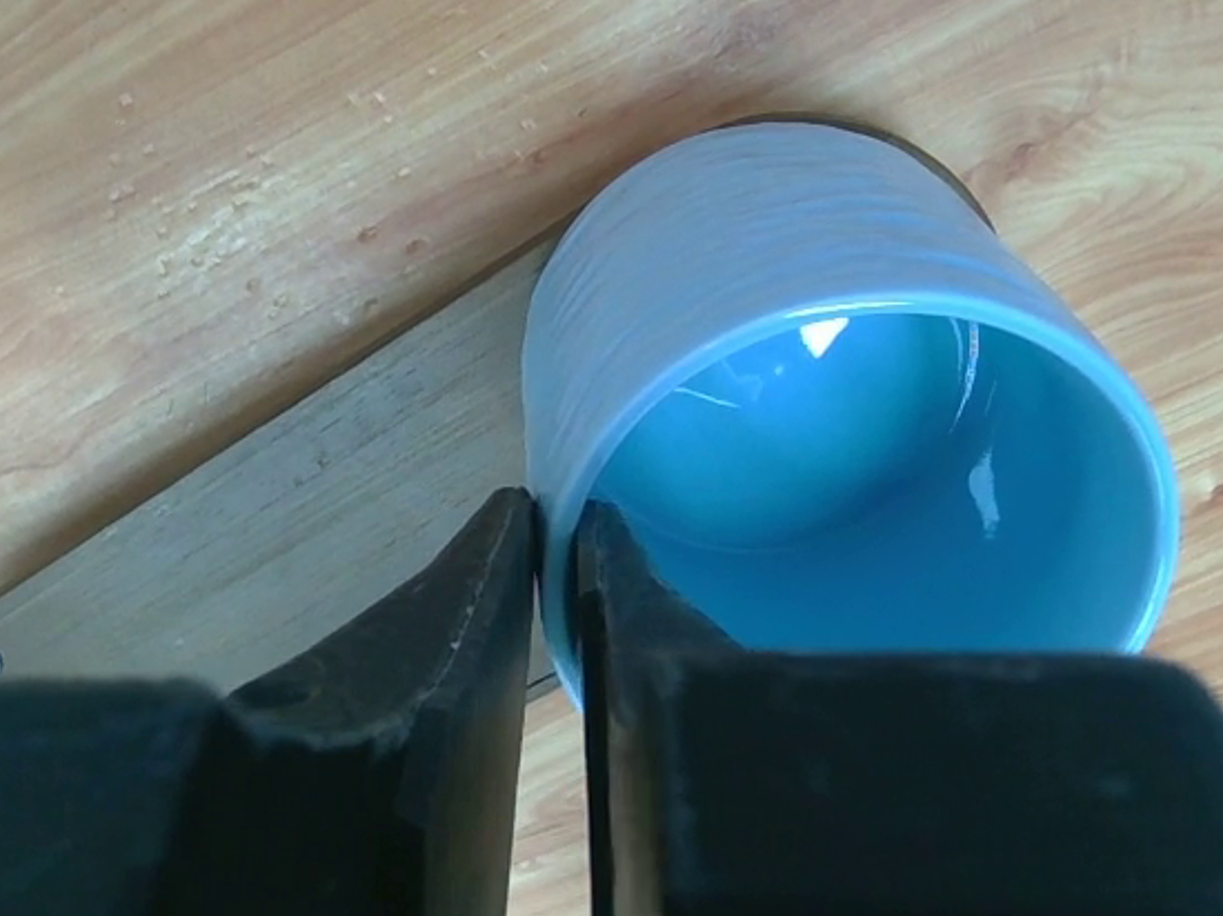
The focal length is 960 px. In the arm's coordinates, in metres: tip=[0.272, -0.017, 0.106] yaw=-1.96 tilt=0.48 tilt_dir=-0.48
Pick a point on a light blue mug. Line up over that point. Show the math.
Light blue mug: at (839, 423)
Spot straight below the gripper: (556, 321)
Offset right in the picture ≈ 0.059 m
Offset up in the picture ≈ -0.008 m
Picture right, in the arm's axes = (cos(yaw), sin(yaw)) = (cos(-1.96), sin(-1.96)) = (-0.379, -0.925)
Picture up, in the arm's axes = (-sin(yaw), cos(yaw)) = (0.925, -0.379)
Move = offset right × picture right + offset up × picture up = 0.059 × (-0.379, -0.925) + (-0.008) × (0.925, -0.379) = (-0.030, -0.052) m
New position = tip + move = (0.272, -0.017) + (-0.030, -0.052) = (0.242, -0.069) m
Length of the move = √((-0.030)² + (-0.052)²) = 0.060 m
Lined up before the move (within 0.02 m)? 0.060 ≥ 0.02, so no
